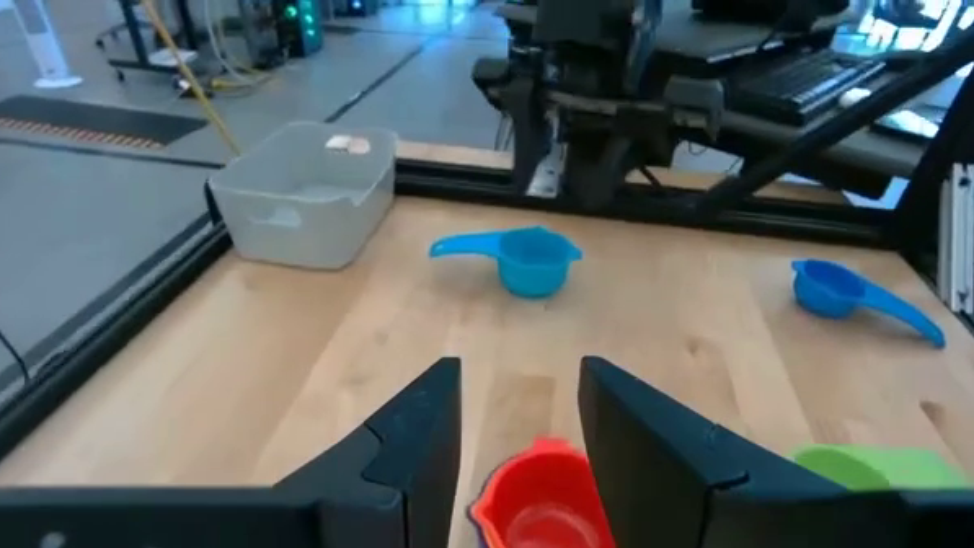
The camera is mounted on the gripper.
**Question:** Can you tell me the distance from the gripper's fingers to the green cup at (x=862, y=467), in inches?
**Answer:** 12.5 inches

**Question:** Tell me the sideways offset of the red cup at (x=539, y=516) relative to the end effector. Report lengths in inches.
**Answer:** 1.0 inches right

**Question:** Tell me the distance from the viewpoint to the red cup at (x=539, y=516). Report lengths in inches.
**Answer:** 11.5 inches

